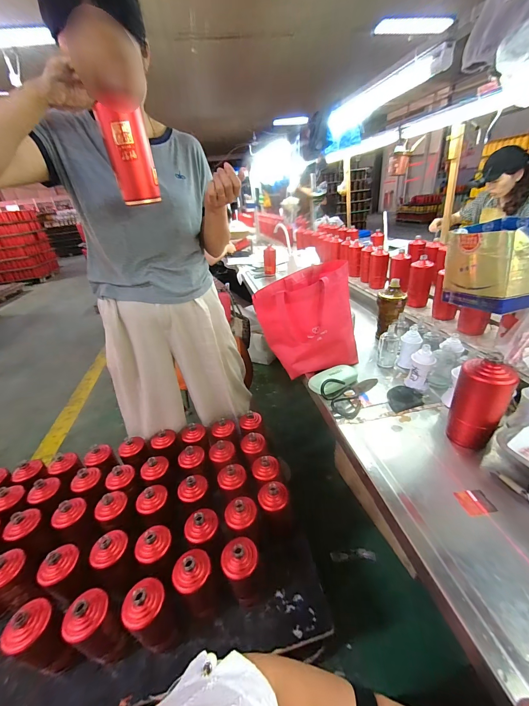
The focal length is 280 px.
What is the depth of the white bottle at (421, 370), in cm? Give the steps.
Edge pixels: (429, 345), (411, 388)
Real size: about 12.1 cm
Apparent size = sqrt((429 - 411)^2 + (388 - 345)^2) = 47 px
Depth = focal length * real size / apparent size = 280 * 12.1 / 47 = 72.1 cm
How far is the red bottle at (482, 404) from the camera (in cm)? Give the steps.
Edge pixels: (495, 360), (465, 449)
Real size: about 18.3 cm
Apparent size = sqrt((495 - 465)^2 + (449 - 360)^2) = 94 px
Depth = focal length * real size / apparent size = 280 * 18.3 / 94 = 54.5 cm
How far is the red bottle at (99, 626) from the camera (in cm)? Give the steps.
Edge pixels: (79, 596), (112, 663)
Real size: about 15.6 cm
Apparent size = sqrt((112 - 79)^2 + (663 - 596)^2) = 75 px
Depth = focal length * real size / apparent size = 280 * 15.6 / 75 = 58.2 cm
